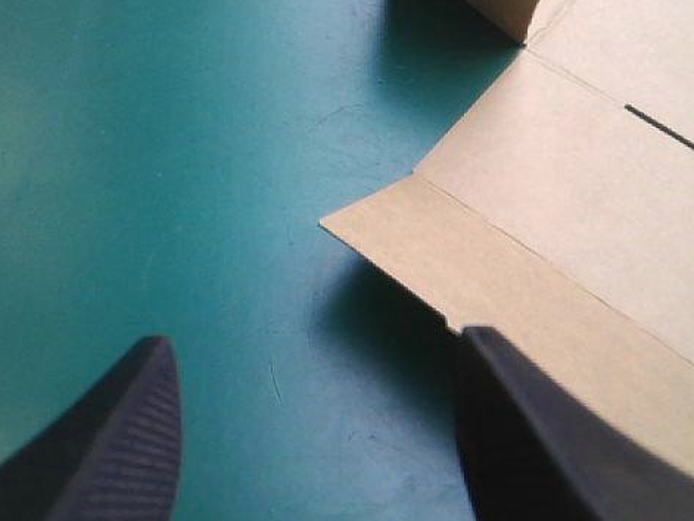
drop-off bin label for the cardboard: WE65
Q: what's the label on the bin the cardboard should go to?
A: WE65
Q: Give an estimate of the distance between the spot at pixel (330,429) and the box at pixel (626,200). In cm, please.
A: 17.9 cm
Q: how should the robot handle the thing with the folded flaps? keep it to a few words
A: gently, without bending or crushing it
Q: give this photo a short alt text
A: unfolded brown cardboard on a green surface
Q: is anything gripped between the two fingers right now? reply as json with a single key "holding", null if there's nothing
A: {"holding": null}
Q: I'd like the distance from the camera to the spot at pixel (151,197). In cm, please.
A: 34.6 cm
